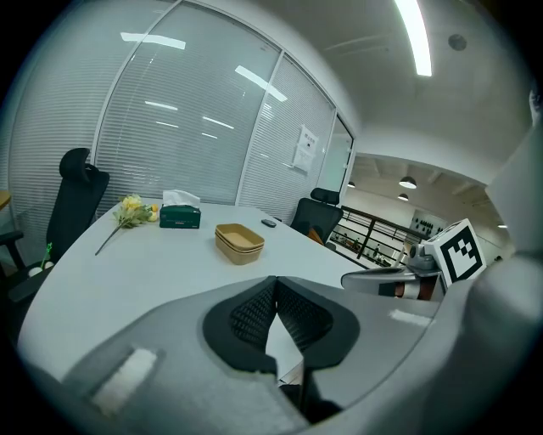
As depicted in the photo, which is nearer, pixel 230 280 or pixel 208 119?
pixel 230 280

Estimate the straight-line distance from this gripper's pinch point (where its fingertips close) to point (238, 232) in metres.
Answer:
0.412

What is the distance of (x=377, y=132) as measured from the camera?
69.71 inches

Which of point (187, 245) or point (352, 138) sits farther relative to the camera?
point (352, 138)

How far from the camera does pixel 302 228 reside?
1.334 meters

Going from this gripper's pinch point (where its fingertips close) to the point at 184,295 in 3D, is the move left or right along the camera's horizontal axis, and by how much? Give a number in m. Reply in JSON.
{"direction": "left", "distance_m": 0.189}

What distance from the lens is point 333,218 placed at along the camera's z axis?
4.077 ft

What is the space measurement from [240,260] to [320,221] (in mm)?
1103

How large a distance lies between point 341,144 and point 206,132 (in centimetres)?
204.5

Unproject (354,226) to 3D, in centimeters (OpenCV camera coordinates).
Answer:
(182.7, 28.2, 260.4)

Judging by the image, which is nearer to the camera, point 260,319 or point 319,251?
point 260,319

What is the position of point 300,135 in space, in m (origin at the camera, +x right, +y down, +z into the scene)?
(0.296, -0.845, 1.238)

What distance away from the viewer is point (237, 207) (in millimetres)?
988

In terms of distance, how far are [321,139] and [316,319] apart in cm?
182.1

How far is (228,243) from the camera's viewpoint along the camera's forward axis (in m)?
0.364

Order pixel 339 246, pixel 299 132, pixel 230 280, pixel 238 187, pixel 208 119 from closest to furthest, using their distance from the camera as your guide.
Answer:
pixel 230 280, pixel 208 119, pixel 238 187, pixel 299 132, pixel 339 246

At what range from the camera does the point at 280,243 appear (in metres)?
0.573

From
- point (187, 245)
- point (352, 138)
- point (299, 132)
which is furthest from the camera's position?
point (352, 138)

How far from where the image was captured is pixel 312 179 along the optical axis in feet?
5.240

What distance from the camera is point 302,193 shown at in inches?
61.16

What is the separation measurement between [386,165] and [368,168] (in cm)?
54.4

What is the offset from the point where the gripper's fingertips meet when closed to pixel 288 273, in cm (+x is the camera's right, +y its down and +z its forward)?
(3.8, 13.2, 26.8)

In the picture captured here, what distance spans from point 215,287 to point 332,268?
16.69 inches

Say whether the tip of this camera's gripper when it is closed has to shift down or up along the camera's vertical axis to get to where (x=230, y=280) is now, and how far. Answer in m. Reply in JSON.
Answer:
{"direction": "down", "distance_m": 0.113}

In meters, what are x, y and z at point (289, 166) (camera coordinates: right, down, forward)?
(0.173, -0.503, 1.290)

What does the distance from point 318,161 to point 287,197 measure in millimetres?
678

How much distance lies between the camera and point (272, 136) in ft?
3.451
